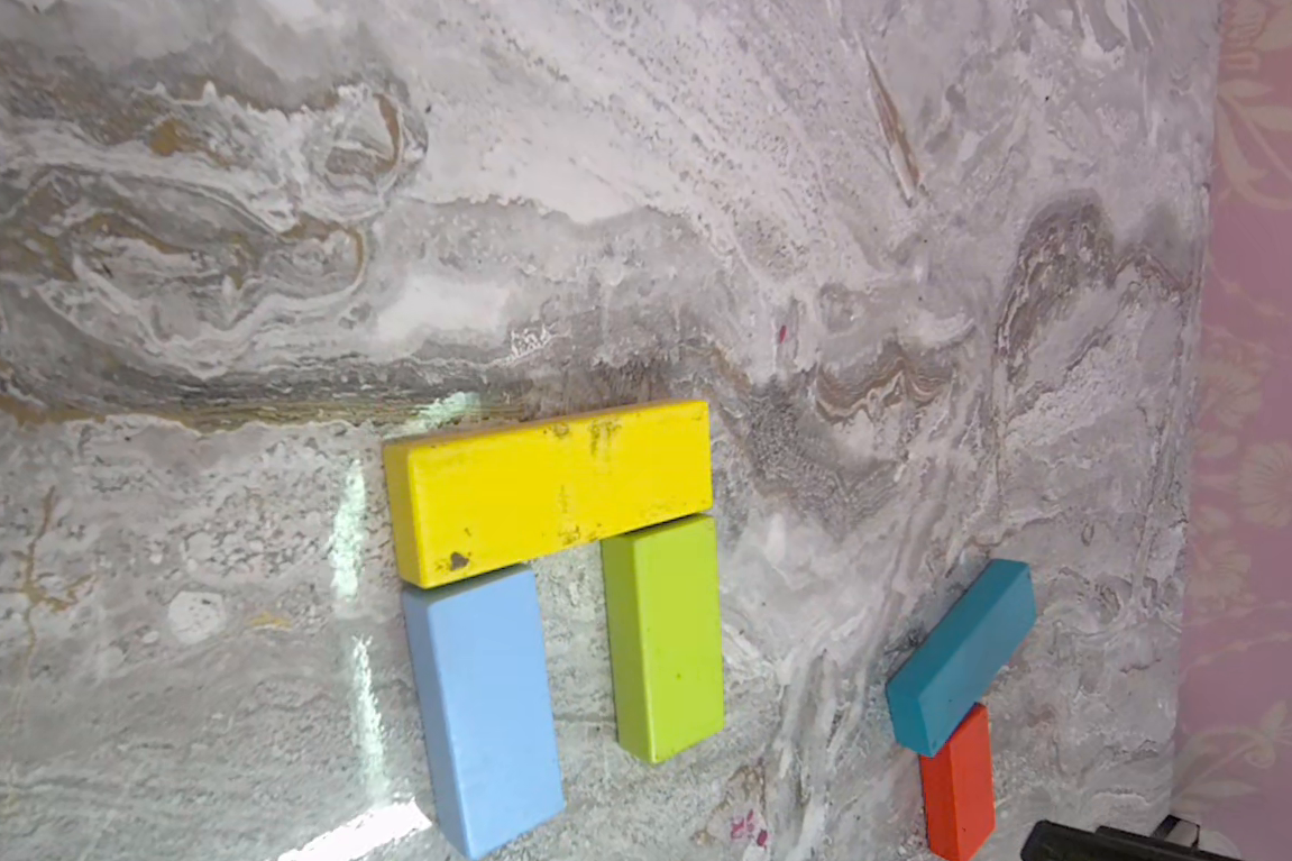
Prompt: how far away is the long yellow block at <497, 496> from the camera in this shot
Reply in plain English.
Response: The camera is separated from the long yellow block at <497, 496> by 171 millimetres.

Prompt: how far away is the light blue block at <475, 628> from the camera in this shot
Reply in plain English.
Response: The camera is separated from the light blue block at <475, 628> by 171 millimetres.

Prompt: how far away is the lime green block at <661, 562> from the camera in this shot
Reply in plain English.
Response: The camera is separated from the lime green block at <661, 562> by 202 millimetres.

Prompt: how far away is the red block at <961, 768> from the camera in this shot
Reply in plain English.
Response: The camera is separated from the red block at <961, 768> by 310 millimetres.

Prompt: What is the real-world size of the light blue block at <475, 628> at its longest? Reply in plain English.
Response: The object referred to as the light blue block at <475, 628> is roughly 62 millimetres long.

